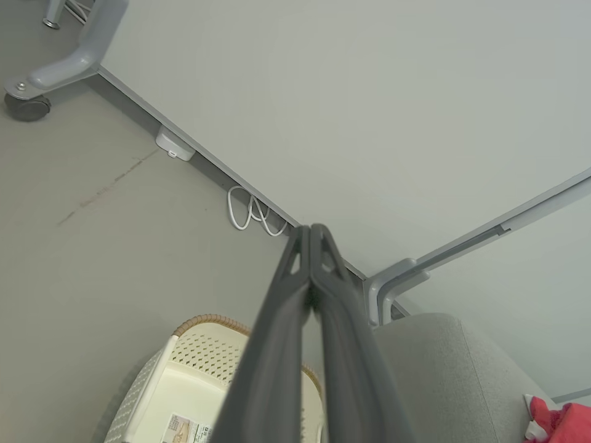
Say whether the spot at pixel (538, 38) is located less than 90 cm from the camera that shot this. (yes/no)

yes

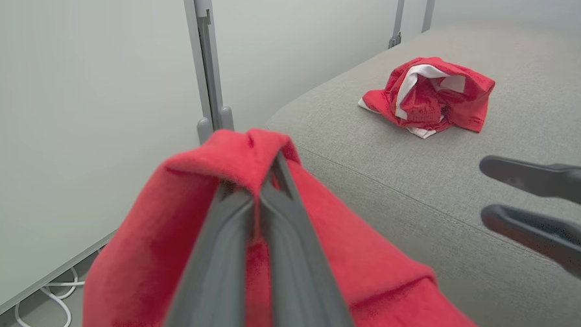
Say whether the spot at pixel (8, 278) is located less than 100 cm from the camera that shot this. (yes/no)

yes

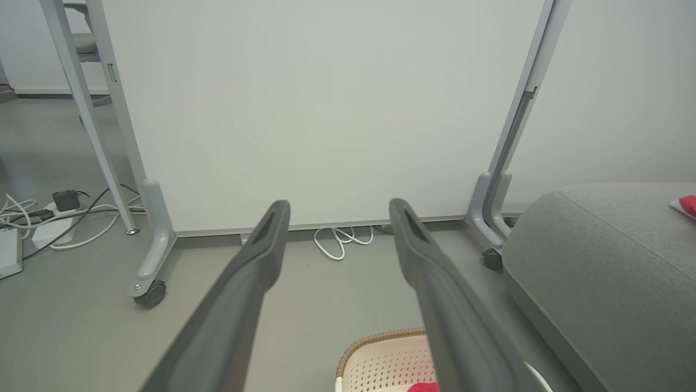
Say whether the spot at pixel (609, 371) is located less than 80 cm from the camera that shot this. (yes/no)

yes

